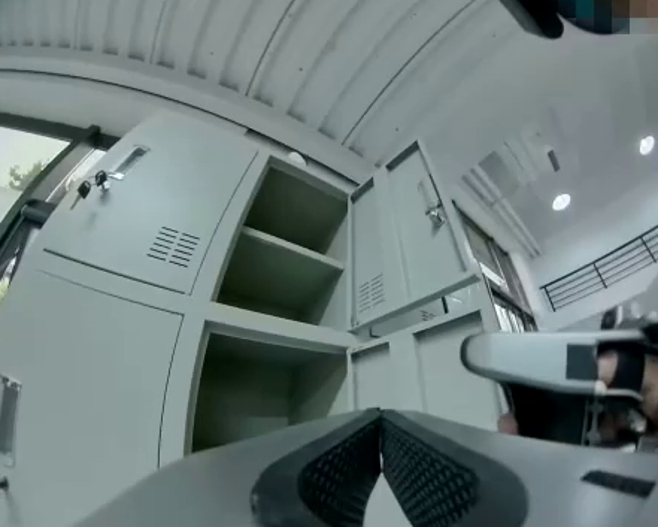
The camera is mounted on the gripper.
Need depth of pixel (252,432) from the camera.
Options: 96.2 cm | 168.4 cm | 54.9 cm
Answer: 54.9 cm
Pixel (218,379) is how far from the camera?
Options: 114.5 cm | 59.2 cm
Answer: 59.2 cm
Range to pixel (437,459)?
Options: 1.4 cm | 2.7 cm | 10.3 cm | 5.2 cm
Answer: 5.2 cm
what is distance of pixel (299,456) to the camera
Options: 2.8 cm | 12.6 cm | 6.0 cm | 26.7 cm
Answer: 6.0 cm
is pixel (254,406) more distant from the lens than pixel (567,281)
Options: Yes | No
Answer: No
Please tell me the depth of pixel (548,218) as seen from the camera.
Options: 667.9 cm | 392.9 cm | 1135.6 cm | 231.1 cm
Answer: 392.9 cm
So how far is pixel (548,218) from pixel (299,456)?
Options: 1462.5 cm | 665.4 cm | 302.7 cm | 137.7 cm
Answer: 665.4 cm
